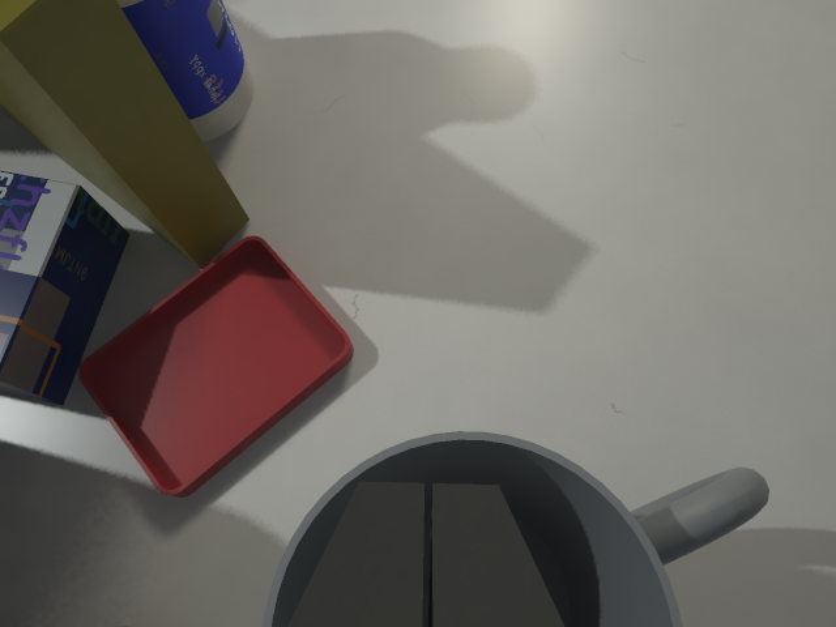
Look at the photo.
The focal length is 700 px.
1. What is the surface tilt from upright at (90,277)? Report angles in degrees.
0
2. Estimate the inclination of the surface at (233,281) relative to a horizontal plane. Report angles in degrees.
0
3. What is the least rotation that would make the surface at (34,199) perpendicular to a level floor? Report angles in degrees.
90
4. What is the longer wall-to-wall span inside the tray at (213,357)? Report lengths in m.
0.08
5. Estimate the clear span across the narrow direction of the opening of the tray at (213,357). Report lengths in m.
0.06
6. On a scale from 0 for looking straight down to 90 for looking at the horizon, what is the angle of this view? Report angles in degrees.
20
